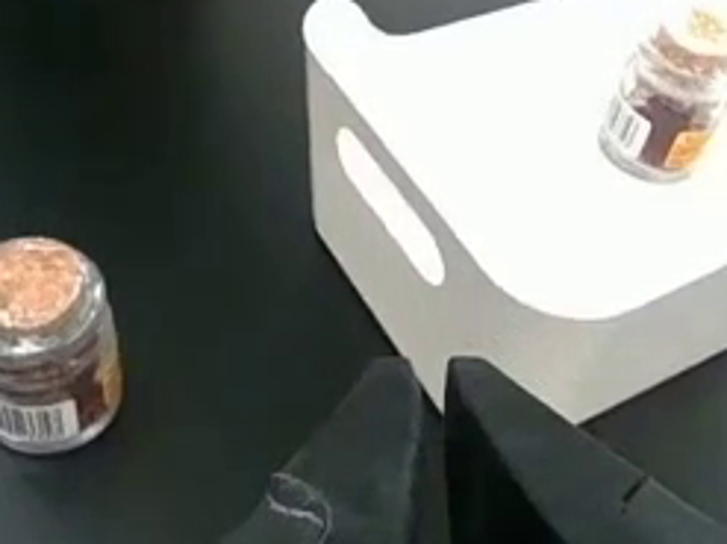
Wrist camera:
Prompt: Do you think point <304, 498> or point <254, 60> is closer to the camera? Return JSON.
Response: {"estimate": "point <304, 498>"}

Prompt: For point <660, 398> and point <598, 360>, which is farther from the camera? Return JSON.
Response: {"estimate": "point <660, 398>"}

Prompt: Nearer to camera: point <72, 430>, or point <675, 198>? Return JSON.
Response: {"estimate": "point <72, 430>"}

